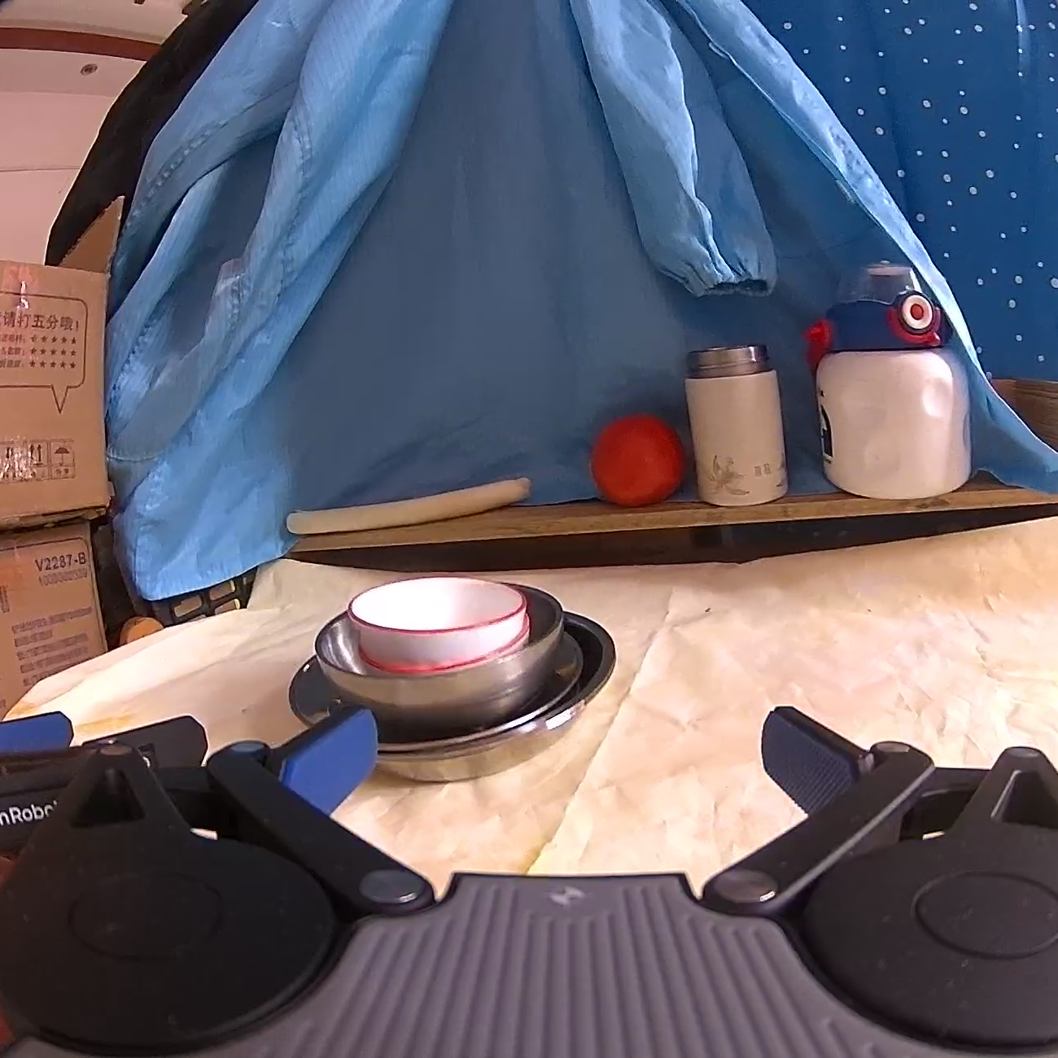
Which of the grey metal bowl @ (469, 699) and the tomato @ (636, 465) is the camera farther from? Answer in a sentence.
Out of the grey metal bowl @ (469, 699) and the tomato @ (636, 465), the one further from the camera is the tomato.
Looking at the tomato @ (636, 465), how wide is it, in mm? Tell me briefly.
Edge to edge, the tomato @ (636, 465) spans 69 mm.
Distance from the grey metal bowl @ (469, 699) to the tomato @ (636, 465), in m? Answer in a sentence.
The distance of the tomato @ (636, 465) from the grey metal bowl @ (469, 699) is about 0.235 m.
